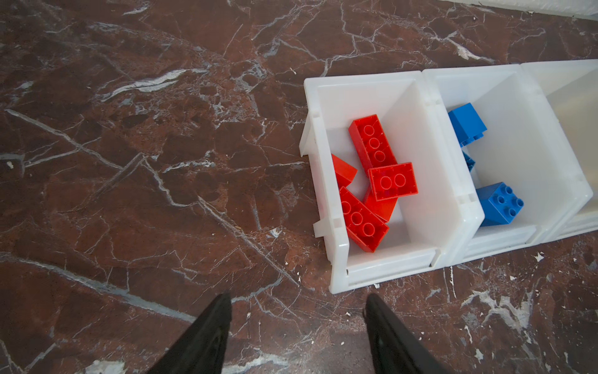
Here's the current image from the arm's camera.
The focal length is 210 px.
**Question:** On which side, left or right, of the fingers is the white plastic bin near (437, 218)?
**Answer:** Right

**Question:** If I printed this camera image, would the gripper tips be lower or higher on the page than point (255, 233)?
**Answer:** Lower

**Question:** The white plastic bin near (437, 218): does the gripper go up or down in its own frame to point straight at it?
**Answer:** Down

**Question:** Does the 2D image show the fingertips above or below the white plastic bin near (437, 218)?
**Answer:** Below

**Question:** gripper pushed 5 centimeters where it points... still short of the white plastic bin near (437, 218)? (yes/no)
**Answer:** Yes

